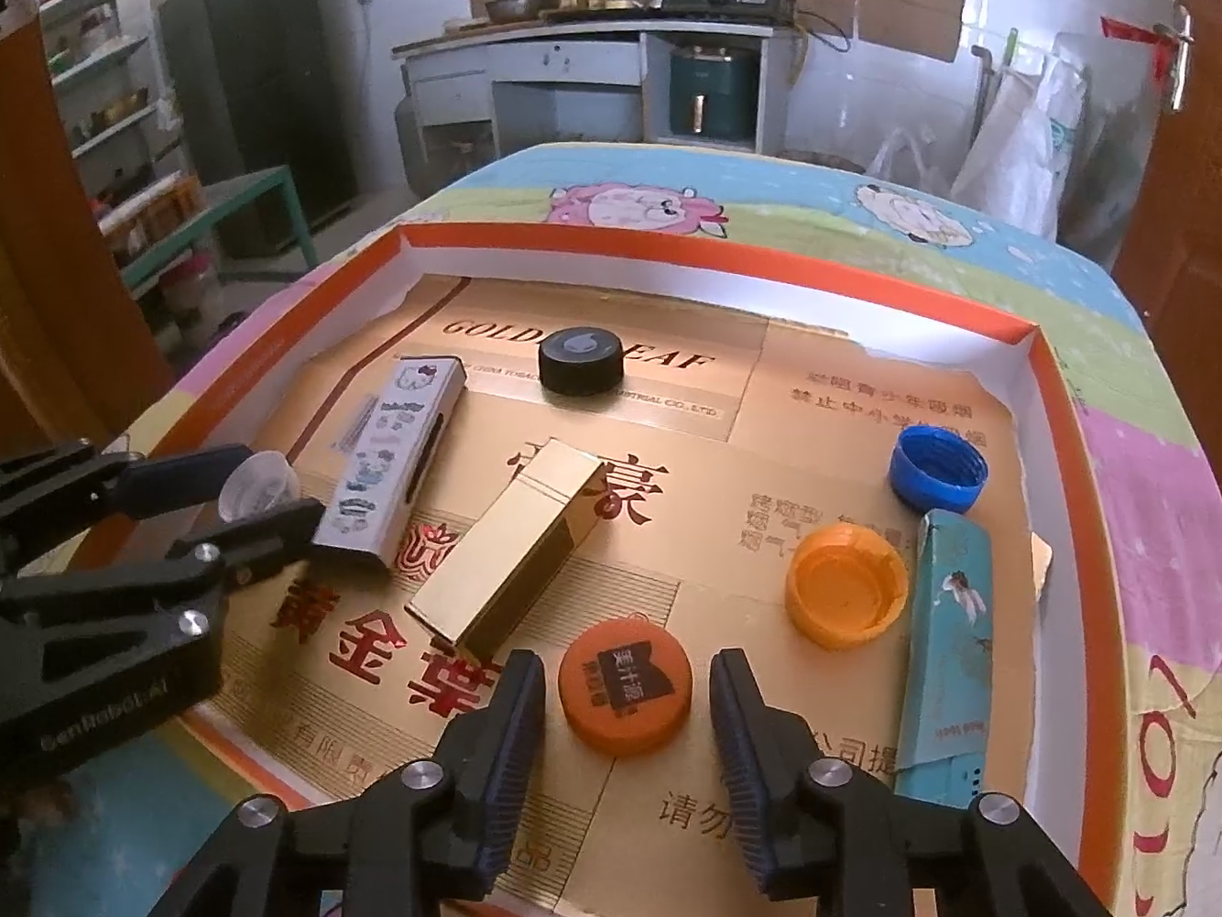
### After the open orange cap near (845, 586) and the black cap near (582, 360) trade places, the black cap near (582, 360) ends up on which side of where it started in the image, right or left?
Right

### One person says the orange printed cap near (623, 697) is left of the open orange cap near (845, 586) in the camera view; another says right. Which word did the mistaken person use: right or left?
Right

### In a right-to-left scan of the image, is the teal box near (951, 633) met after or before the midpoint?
Before

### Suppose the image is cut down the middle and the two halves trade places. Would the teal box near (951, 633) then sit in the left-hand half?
Yes

